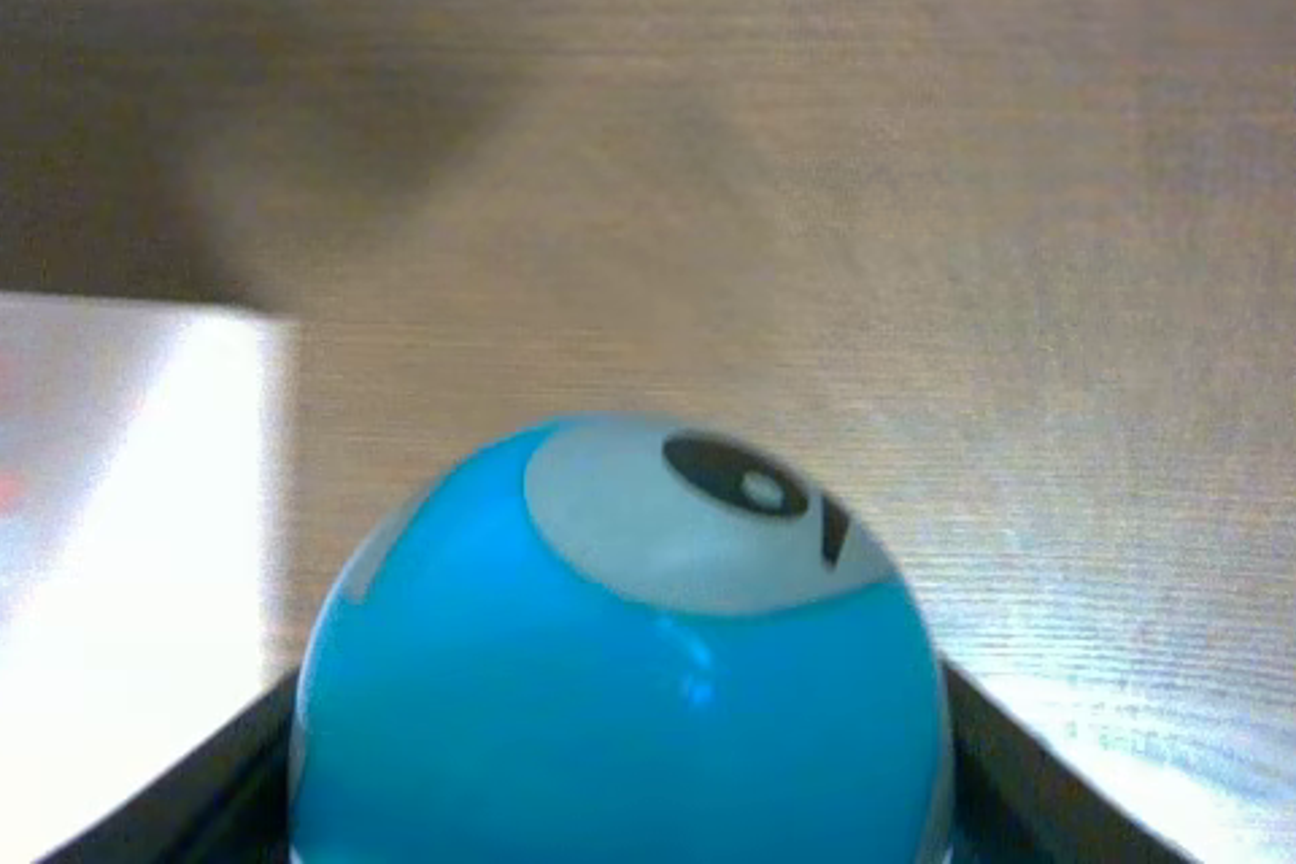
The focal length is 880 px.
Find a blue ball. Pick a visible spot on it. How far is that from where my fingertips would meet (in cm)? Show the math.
Where the fingertips would meet: at (592, 696), depth ~ 9.5 cm
Blue ball: at (665, 738), depth ~ 6.3 cm
Forward = object depth - fingertip depth = 6.3 - 9.5 = -3.2 cm
Right of the fingertips ~ 0.5 cm
Down from the fingertips ~ -0.9 cm
Distance = sqrt(forward**2 + right**2 + down**2) = sqrt((-3.2)**2 + 0.5**2 + (-0.9)**2) = 3.4 cm
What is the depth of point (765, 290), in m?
0.218
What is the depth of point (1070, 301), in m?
0.214
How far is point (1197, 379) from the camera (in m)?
0.213
